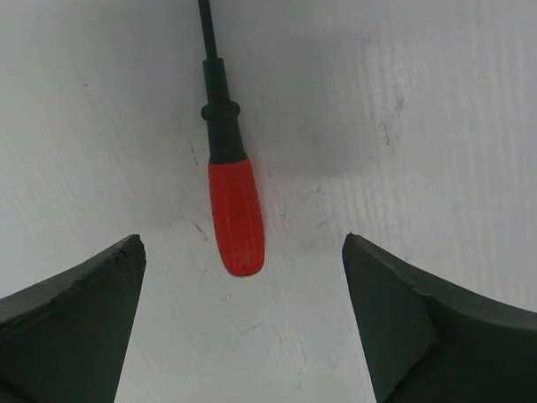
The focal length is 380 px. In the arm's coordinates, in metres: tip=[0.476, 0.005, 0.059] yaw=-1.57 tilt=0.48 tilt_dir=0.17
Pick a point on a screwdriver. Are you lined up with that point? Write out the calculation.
Screwdriver: pixel (235, 203)
Where the gripper would land: (249, 212)
Gap right in the image ≈ -0.006 m
Gap up in the image ≈ 0.005 m
Image right, in the arm's axes = (cos(yaw), sin(yaw)) = (cos(-1.57), sin(-1.57)) = (0.001, -1.000)
Image up, in the arm's axes = (-sin(yaw), cos(yaw)) = (1.000, 0.001)
Move = gap right · image right + gap up · image up = -0.006 · (0.001, -1.000) + 0.005 · (1.000, 0.001) = (0.005, 0.006) m
Goal = tip + move = (0.476, 0.005) + (0.005, 0.006) = (0.481, 0.011) m
Distance to move = √(0.005² + 0.006²) = 0.008 m
Lined up (within 0.02 m)? 0.008 < 0.02, so yes
